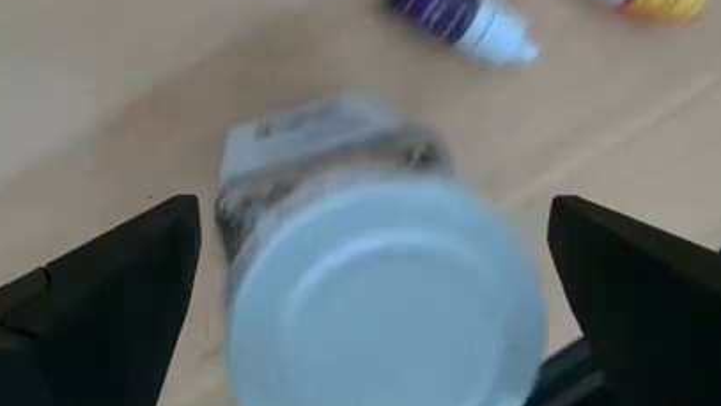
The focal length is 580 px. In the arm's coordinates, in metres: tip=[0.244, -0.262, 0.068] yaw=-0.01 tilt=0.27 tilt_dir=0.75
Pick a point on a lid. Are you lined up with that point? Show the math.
Lid: at (383, 307)
Where the gripper would land: (380, 226)
Error right in the image ~ -0.007 m
Error up in the image ~ -0.002 m
Image right, in the arm's axes = (cos(yaw), sin(yaw)) = (cos(-0.01), sin(-0.01)) = (1.000, -0.010)
Image up, in the arm's axes = (-sin(yaw), cos(yaw)) = (0.010, 1.000)
Move = error right * image right + error up * image up = -0.007 * (1.000, -0.010) + (-0.002) * (0.010, 1.000) = (-0.007, -0.002) m
New position = tip + move = (0.244, -0.262) + (-0.007, -0.002) = (0.237, -0.264) m
Length of the move = sqrt((-0.007)**2 + (-0.002)**2) = 0.007 m
Lined up (within 0.02 m)? 0.007 < 0.02, so yes
